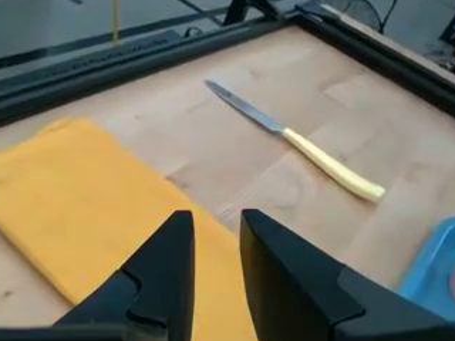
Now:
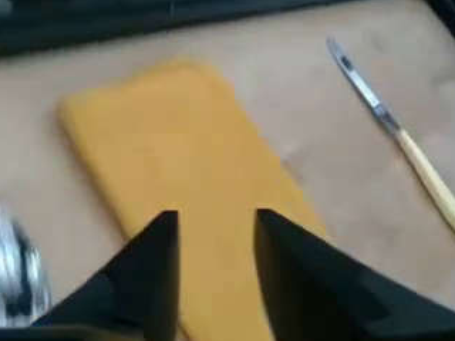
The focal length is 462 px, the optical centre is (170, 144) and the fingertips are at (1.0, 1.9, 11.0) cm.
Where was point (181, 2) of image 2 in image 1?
[55, 81]
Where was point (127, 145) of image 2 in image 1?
[15, 189]
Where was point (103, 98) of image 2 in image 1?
out of view
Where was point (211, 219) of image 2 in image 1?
[101, 230]
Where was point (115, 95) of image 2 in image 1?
[1, 157]
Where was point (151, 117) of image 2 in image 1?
[35, 166]
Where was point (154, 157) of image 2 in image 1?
[43, 195]
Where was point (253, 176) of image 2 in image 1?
[139, 193]
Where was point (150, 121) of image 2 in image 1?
[34, 169]
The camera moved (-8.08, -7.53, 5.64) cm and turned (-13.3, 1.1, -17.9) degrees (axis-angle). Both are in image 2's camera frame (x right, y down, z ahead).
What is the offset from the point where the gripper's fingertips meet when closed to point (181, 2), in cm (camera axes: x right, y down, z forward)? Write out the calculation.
Match in image 1: (55, 81)
Lens distortion: small
With the camera's turn undone = (55, 81) rotated by (13.3, -1.1, 17.9) degrees = (82, -70)
Parallax in x = 82 - 181 = -99 px
Pixels from centre = 82 - 170 = -88 px
Depth = (focal length × move right - pixels from centre × move ahead) / parallax = (462 × (-8.08) - (-88) × 5.64) / (-99) = (-3732.96 - (-496.32)) / (-99) = -3236.64 / (-99) = 32.7 cm
Right of the camera = (x - centre x) × depth / focal length = (181 - 170) × 32.7 / 462 = 0.8 cm
Down from the camera = (y - centre y) × depth / focal length = (2 - 144) × 32.7 / 462 = -10.1 cm
From the fingertips = (right, down, depth) - fingertips = (0.8, -10.1, 32.7) - (1.0, 1.9, 11.0) = (-0.2, -12.0, 21.7) cm
Between the fingers? no
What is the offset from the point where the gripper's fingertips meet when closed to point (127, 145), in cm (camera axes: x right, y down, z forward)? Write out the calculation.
Match in image 1: (15, 189)
Lens distortion: small
With the camera's turn undone = (15, 189) rotated by (13.3, -1.1, 17.9) degrees = (13, 30)
Parallax in y = 30 - 145 = -115 px
Pixels from centre = 30 - 144 = -114 px
Depth = (focal length × move down - pixels from centre × move ahead) / parallax = (462 × (-7.53) - (-114) × 5.64) / (-115) = (-3478.86 - (-642.96)) / (-115) = -2835.9 / (-115) = 24.7 cm
Right of the camera = (x - centre x) × depth / focal length = (127 - 170) × 24.7 / 462 = -2.3 cm
Down from the camera = (y - centre y) × depth / focal length = (145 - 144) × 24.7 / 462 = 0.1 cm
From the fingertips = (right, down, depth) - fingertips = (-2.3, 0.1, 24.7) - (1.0, 1.9, 11.0) = (-3.3, -1.8, 13.7) cm
Between the fingers? no
